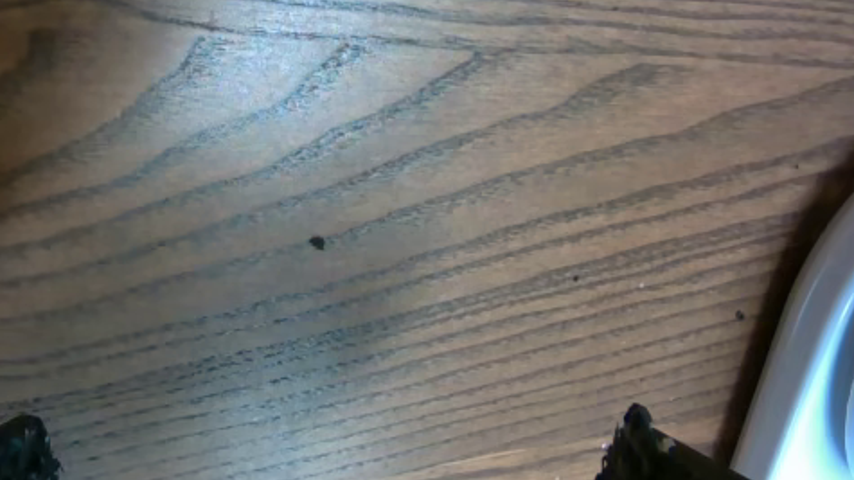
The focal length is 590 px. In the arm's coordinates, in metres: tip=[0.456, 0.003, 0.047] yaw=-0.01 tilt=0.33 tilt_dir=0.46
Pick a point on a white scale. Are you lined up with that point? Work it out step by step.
White scale: at (827, 434)
Where the gripper would land: (273, 315)
Offset right in the picture ≈ 0.190 m
Offset up in the picture ≈ -0.060 m
Picture right, in the arm's axes = (cos(yaw), sin(yaw)) = (cos(-0.01), sin(-0.01)) = (1.000, -0.010)
Picture up, in the arm's axes = (-sin(yaw), cos(yaw)) = (0.010, 1.000)
Move = offset right × picture right + offset up × picture up = 0.190 × (1.000, -0.010) + (-0.060) × (0.010, 1.000) = (0.189, -0.062) m
New position = tip + move = (0.456, 0.003) + (0.189, -0.062) = (0.645, -0.059) m
Distance to move = √(0.189² + (-0.062)²) = 0.199 m
Lined up (within 0.02 m)? 0.199 ≥ 0.02, so no
